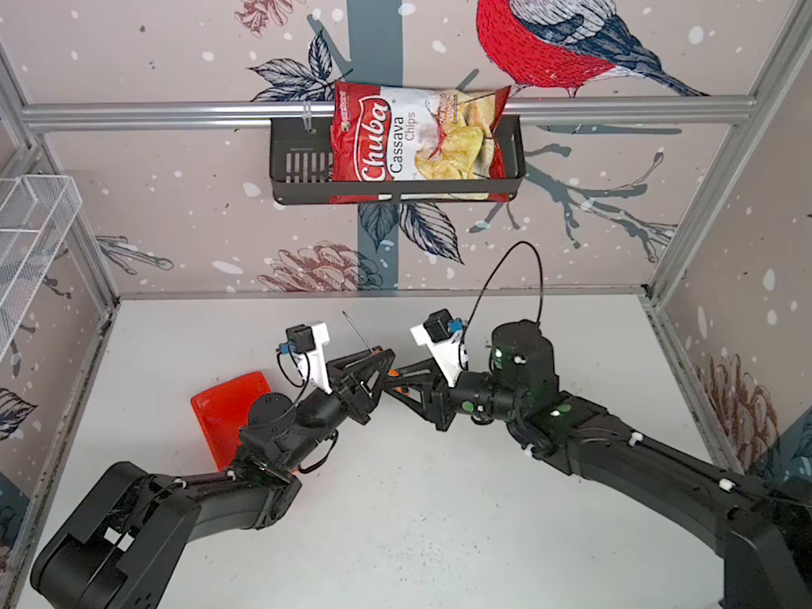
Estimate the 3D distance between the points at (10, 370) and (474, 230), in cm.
88.5
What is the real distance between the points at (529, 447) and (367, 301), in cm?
68.2
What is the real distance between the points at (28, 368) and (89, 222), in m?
0.313
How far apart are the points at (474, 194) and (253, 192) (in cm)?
42.3
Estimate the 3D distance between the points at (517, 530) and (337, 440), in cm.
34.6
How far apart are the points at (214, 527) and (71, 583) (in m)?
0.146
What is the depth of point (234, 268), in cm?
122.5
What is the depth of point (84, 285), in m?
1.197
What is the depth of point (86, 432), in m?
1.037
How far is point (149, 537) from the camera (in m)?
0.477
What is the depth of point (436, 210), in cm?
114.0
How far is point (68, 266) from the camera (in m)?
1.146
